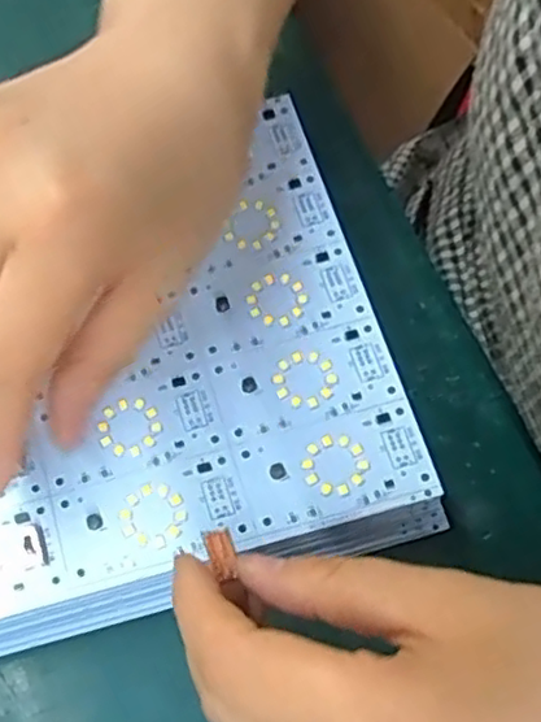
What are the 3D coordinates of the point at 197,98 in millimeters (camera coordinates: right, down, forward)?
(-20, -65, 225)

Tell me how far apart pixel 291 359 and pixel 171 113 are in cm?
8.6

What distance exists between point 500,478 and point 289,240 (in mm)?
113

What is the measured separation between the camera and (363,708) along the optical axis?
13.7cm

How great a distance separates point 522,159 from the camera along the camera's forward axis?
21.9 cm

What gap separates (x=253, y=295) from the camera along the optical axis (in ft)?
0.92

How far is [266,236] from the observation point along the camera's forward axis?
11.49 inches

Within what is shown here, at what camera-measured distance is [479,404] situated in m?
0.30

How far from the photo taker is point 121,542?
0.23m

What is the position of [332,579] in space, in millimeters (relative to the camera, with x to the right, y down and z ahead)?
(15, 53, 179)

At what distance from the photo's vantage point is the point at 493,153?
231 millimetres

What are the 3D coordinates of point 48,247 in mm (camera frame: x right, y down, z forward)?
(-52, -24, 189)

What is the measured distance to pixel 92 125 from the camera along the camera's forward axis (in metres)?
0.20

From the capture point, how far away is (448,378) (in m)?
0.30
